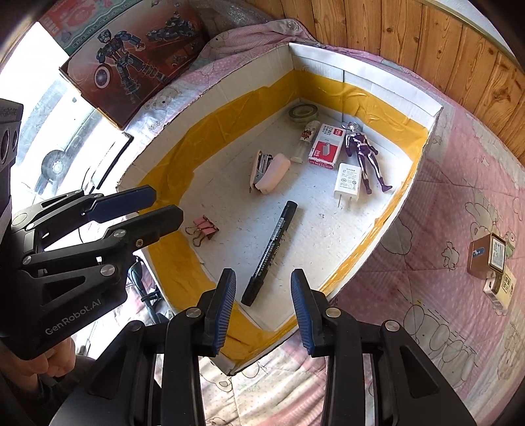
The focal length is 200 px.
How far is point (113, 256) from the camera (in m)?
0.078
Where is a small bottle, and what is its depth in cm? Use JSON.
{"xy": [305, 140], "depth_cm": 26.8}
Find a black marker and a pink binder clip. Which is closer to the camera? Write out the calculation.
Black marker: at (270, 252), depth ≈ 23.5 cm
Pink binder clip: at (203, 229), depth ≈ 26.0 cm
Comparison: 23.5 < 26.0
Closer: black marker
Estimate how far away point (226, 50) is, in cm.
42.4
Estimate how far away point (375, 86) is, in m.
0.171
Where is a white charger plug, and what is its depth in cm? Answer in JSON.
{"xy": [347, 182], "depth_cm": 22.3}
